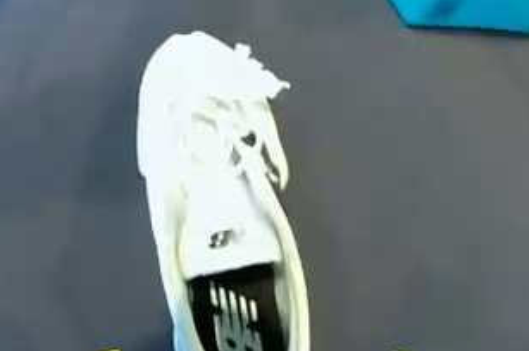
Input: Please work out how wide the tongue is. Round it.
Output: 5 cm.
